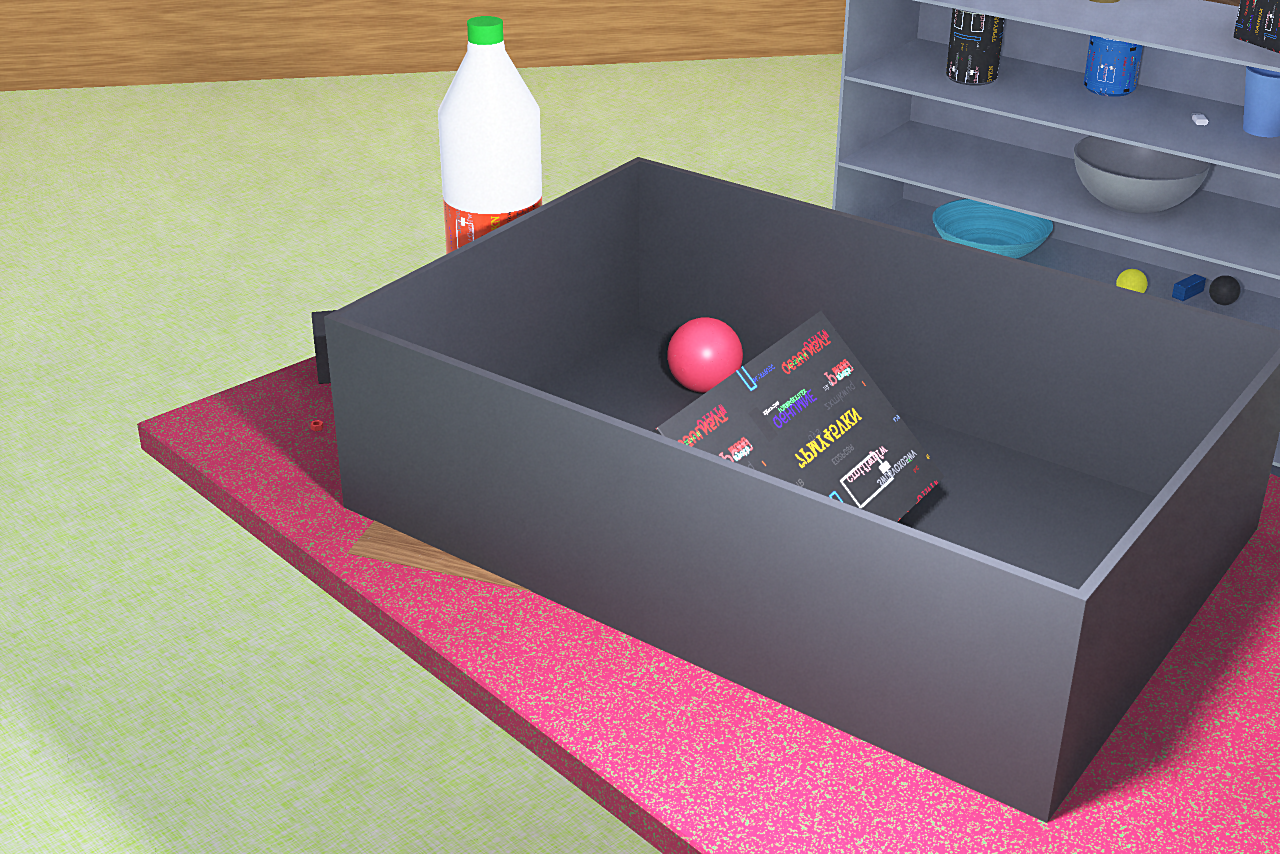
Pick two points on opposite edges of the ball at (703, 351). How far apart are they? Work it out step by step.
Actual size ≈ 6.4 cm
Opposite edges: (673, 373), (732, 331)
Size in pixels = √((732 - 673)² + (373 - 331)²) = 72 px
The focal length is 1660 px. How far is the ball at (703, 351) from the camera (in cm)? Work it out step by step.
Distance = focal length · actual size / size in pixels = 1660 · 6.4 / 72 = 147.6 cm
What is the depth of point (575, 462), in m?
1.14
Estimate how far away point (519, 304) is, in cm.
142.4
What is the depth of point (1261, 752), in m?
1.08
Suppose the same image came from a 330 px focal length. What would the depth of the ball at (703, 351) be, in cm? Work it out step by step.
Distance = focal length · actual size / size in pixels = 330 · 6.4 / 72 = 29.3 cm
